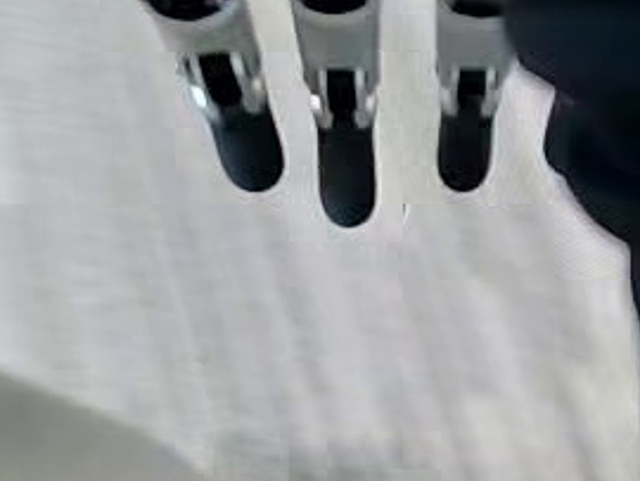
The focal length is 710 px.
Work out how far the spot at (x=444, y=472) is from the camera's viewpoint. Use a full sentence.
The picture puts the spot at (x=444, y=472) at a depth of 55.5 centimeters.
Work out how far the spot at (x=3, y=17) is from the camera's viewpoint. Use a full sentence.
The picture puts the spot at (x=3, y=17) at a depth of 68.8 centimeters.
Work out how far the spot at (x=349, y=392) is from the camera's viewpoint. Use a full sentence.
The picture puts the spot at (x=349, y=392) at a depth of 57.7 centimeters.
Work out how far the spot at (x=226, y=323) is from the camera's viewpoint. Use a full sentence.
The picture puts the spot at (x=226, y=323) at a depth of 59.2 centimeters.
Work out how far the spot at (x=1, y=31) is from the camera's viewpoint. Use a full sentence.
The picture puts the spot at (x=1, y=31) at a depth of 68.3 centimeters.
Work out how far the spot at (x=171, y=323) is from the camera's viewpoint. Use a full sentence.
The picture puts the spot at (x=171, y=323) at a depth of 59.0 centimeters.
